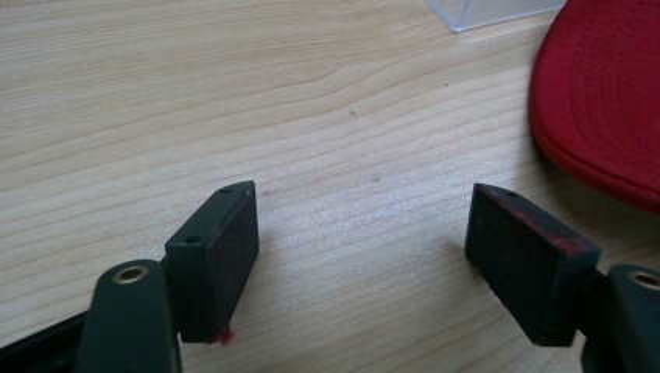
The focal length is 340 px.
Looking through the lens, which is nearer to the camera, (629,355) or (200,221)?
(629,355)

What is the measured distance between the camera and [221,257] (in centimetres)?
8.0

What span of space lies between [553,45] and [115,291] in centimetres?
25.7

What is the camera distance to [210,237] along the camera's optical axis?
0.246 feet

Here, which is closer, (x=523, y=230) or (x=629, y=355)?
(x=629, y=355)

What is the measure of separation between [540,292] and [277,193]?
0.11m

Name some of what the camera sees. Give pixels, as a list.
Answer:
- stitched red brim (598, 100)

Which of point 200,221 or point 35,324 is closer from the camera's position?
point 200,221

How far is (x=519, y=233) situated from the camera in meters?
0.09

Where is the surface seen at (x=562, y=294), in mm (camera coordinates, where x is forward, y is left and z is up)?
(78, -54, -25)

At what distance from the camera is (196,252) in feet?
0.23

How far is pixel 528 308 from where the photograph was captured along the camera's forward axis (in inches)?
3.43

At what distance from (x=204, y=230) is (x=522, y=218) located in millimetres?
81

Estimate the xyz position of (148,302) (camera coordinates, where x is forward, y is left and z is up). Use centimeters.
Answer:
(6.1, 3.3, -2.1)

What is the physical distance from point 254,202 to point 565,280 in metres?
0.09

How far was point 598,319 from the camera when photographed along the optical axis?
2.86 inches

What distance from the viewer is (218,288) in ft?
0.26

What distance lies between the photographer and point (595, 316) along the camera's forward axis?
7.4 centimetres
